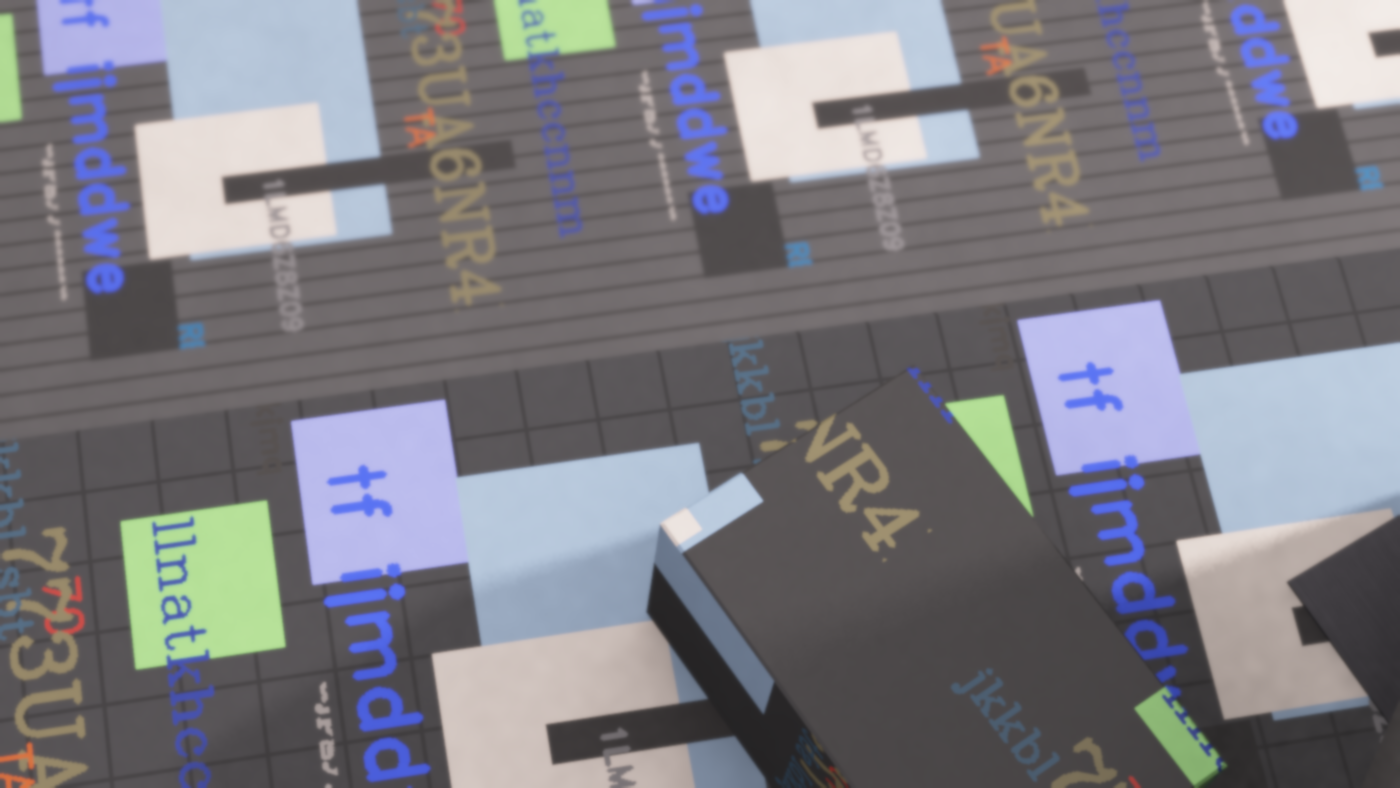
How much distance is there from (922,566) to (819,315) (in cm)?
84.7

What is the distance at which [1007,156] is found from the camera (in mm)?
1527

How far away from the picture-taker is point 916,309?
148.3 centimetres

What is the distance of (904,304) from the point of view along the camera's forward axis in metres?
1.484

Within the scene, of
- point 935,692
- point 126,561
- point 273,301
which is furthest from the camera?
point 273,301

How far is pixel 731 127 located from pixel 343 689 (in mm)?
877

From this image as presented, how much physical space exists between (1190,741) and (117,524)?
28.5 centimetres

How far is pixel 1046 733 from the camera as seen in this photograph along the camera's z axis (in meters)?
0.621

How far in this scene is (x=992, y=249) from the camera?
150.2 cm

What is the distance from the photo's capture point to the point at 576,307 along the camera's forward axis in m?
1.469

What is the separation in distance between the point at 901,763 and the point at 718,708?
81 millimetres

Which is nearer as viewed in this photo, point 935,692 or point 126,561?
point 935,692

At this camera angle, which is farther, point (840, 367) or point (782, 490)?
point (840, 367)

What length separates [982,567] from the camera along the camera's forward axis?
0.636 meters

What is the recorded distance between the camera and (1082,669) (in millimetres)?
628

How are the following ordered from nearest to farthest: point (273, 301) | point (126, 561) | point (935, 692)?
point (935, 692), point (126, 561), point (273, 301)

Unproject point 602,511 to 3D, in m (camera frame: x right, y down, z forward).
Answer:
(-0.026, 0.032, 0.708)

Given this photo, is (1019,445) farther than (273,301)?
No

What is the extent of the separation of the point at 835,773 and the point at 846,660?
0.088ft

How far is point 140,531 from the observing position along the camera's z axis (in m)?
0.697

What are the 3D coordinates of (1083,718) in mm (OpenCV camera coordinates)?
(91, 77, 623)

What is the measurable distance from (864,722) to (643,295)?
2.852ft

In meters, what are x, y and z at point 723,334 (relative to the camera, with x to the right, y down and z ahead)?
(0.013, -0.033, 1.469)
